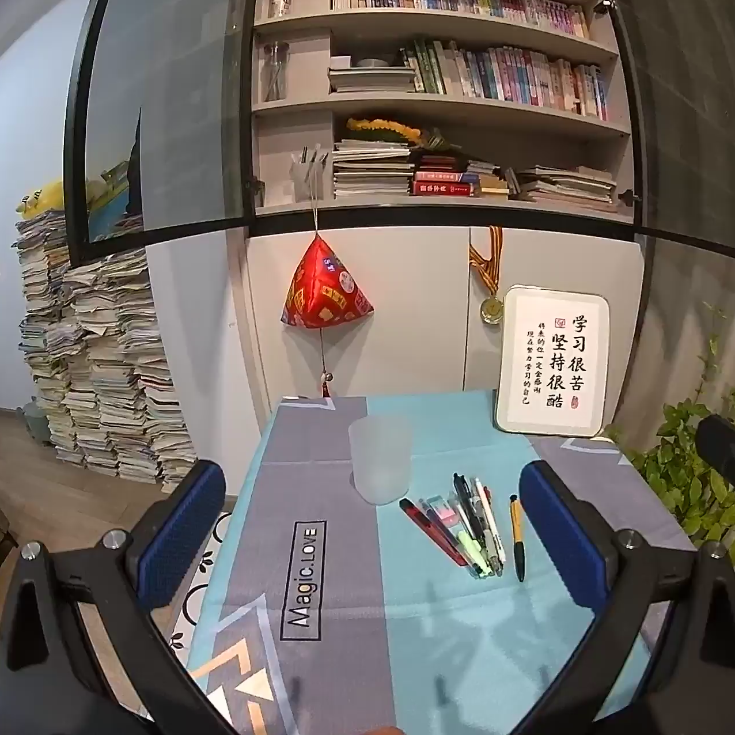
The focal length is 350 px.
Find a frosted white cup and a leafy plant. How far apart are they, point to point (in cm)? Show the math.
Frosted white cup: at (376, 478), depth: about 40.8 cm
Leafy plant: at (670, 455), depth: about 50.4 cm
Offset in the image plane: about 58.6 cm
Depth offset = 50.4 - 40.8 = 9.6 cm
Total distance = sqrt(offset in the image plane^2 + depth offset^2) = sqrt(58.6^2 + 9.6^2) = 59.4 cm
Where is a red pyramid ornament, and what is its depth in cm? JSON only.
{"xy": [325, 296], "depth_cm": 65.8}
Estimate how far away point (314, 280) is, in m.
0.67
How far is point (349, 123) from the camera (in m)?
0.76
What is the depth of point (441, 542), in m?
0.36
